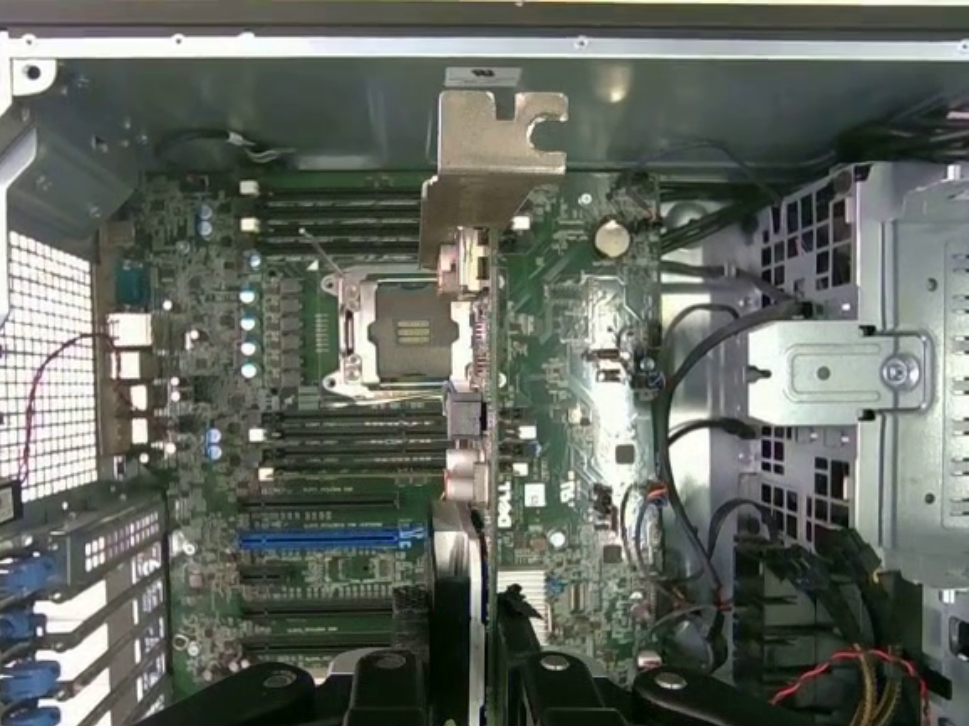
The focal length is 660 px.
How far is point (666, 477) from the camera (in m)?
0.374
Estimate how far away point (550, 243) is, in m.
0.375
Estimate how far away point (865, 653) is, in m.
0.301
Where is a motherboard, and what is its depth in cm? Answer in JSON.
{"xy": [292, 435], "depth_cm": 37.1}
